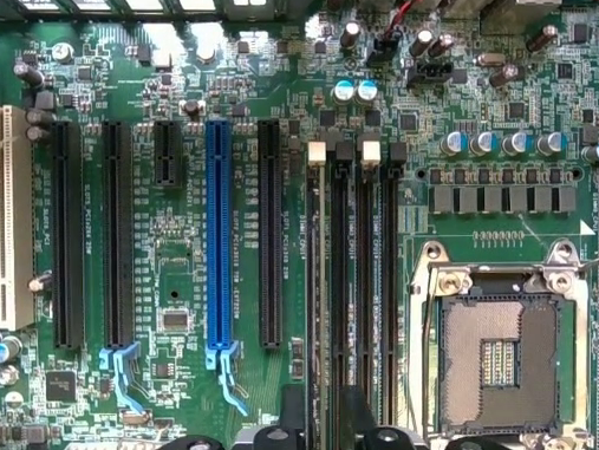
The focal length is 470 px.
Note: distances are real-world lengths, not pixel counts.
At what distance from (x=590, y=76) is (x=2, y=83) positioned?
9.64 inches

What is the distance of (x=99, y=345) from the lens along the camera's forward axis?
7.46 inches

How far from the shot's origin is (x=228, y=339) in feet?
0.61

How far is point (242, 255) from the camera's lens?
0.19 meters

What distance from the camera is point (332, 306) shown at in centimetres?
19.3

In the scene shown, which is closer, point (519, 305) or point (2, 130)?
point (2, 130)

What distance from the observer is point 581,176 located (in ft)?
0.65

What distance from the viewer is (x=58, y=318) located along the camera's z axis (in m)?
0.18

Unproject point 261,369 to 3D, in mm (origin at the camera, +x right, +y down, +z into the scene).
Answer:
(-16, 60, 193)

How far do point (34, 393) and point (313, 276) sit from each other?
0.412 ft

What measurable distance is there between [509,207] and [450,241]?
2.7 cm

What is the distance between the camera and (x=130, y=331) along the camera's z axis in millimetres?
188

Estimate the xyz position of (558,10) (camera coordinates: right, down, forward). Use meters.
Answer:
(0.109, -0.091, 0.198)

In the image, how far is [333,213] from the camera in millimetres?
192

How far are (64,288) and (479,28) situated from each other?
0.659 ft

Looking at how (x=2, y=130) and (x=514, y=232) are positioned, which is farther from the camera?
(x=514, y=232)

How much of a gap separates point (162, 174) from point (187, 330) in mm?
65

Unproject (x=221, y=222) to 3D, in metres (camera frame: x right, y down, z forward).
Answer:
(-0.031, -0.001, 0.184)

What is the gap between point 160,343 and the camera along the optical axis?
0.19m
